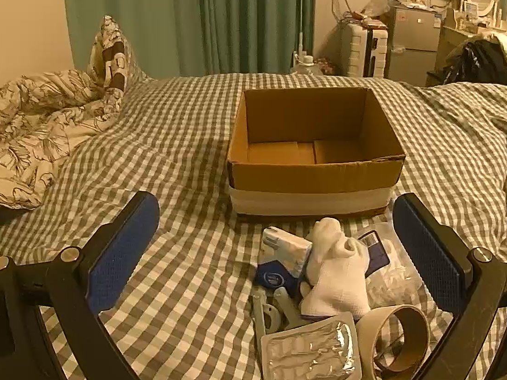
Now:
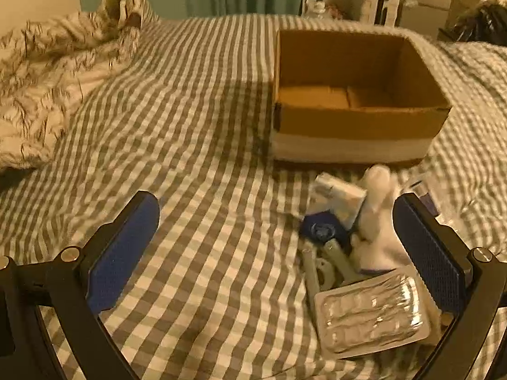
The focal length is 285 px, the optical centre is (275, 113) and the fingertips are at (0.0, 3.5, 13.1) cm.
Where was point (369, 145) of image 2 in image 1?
[326, 197]
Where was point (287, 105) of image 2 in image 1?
[239, 163]
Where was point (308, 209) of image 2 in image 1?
[260, 259]
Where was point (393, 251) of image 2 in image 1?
[332, 299]
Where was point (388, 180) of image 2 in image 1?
[335, 232]
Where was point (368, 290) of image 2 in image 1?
[306, 335]
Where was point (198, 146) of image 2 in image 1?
[167, 200]
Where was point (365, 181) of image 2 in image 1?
[314, 233]
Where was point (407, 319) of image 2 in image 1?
[340, 363]
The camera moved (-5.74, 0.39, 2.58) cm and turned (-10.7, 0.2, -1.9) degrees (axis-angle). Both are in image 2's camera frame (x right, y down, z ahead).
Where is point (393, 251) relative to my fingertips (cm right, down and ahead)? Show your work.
Same point in image 1: (332, 299)
Lens distortion: too large to triangulate
Estimated depth ≈ 21.2 cm
Right of the camera ≈ 10.3 cm
Down from the camera ≈ 12.0 cm
Offset = (right, down, depth) − fingertips = (10.3, 12.0, 21.2) − (0.0, 3.5, 13.1) = (10.3, 8.5, 8.1) cm
Between the fingers? no
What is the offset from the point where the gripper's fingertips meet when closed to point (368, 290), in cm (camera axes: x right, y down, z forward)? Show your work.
Same point in image 1: (306, 335)
Lens distortion: too large to triangulate
Estimated depth ≈ 19.7 cm
Right of the camera ≈ 7.9 cm
Down from the camera ≈ 15.0 cm
Offset = (right, down, depth) − fingertips = (7.9, 15.0, 19.7) − (0.0, 3.5, 13.1) = (7.9, 11.5, 6.6) cm
Between the fingers? no
